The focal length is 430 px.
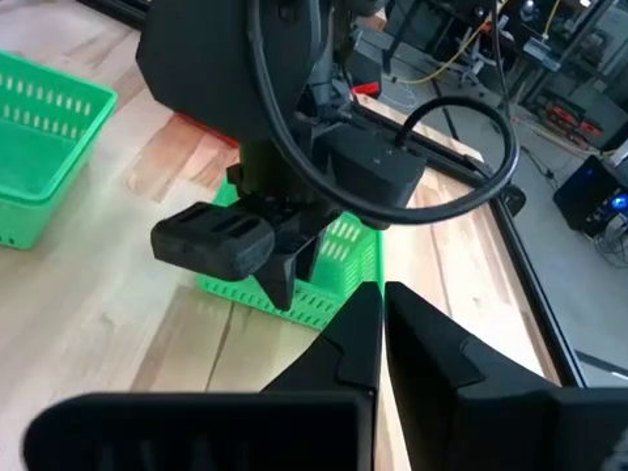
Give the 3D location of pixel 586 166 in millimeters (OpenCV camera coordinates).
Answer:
(2198, -554, 3232)

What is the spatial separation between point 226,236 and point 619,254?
12.458ft

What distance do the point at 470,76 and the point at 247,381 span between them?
4632 mm

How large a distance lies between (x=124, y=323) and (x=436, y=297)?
30.9 centimetres

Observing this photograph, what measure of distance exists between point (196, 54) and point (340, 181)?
109mm

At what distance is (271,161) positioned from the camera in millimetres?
246

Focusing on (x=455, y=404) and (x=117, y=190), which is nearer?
(x=455, y=404)

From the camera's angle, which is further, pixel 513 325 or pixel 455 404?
pixel 513 325

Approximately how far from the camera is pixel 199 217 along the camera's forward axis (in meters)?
0.236

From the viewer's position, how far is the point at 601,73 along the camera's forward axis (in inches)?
154.57

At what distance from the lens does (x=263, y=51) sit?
151 millimetres

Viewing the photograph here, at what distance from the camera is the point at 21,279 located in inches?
11.59

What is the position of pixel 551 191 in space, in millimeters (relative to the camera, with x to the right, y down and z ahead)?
(2113, -391, 3606)

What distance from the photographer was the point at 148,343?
297 mm

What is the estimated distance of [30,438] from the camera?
3.7 cm

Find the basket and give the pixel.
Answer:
[332, 283]

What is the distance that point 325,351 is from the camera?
69mm

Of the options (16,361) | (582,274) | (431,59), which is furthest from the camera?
(431,59)
